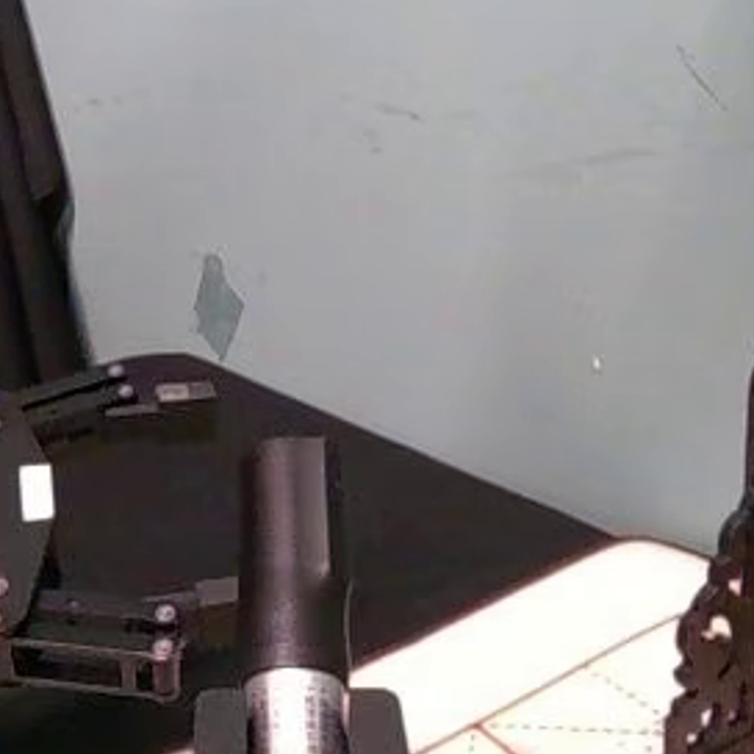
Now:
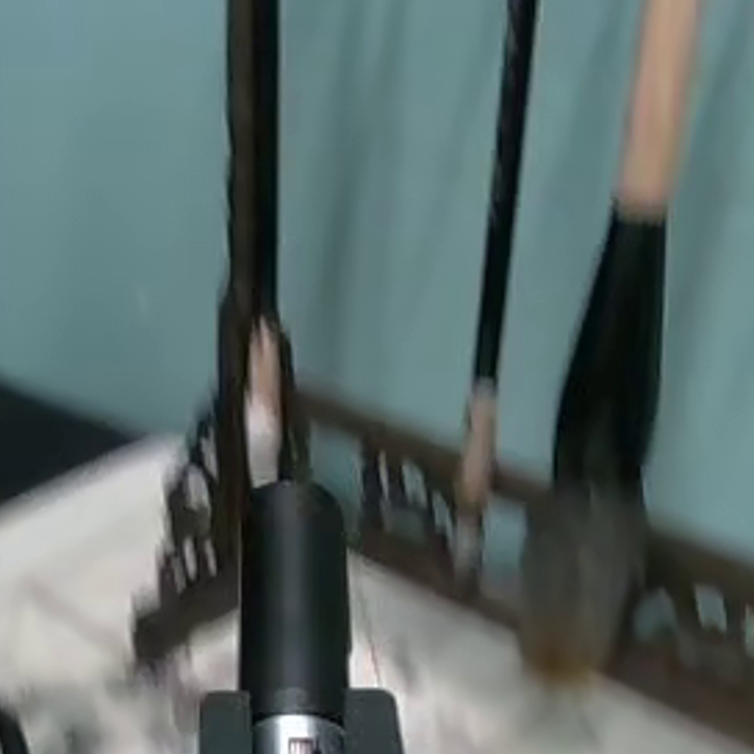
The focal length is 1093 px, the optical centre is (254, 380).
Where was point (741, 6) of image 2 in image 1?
out of view
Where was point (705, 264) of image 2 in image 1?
out of view
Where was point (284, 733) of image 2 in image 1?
moved
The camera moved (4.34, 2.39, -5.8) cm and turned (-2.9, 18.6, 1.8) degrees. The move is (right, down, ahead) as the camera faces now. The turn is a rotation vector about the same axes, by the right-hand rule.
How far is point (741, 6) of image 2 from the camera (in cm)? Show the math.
Same point in image 1: out of view, so can't triangulate
Estimated depth ≈ 35.8 cm
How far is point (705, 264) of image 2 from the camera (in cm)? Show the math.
Same point in image 1: out of view, so can't triangulate
Estimated depth ≈ 39.3 cm
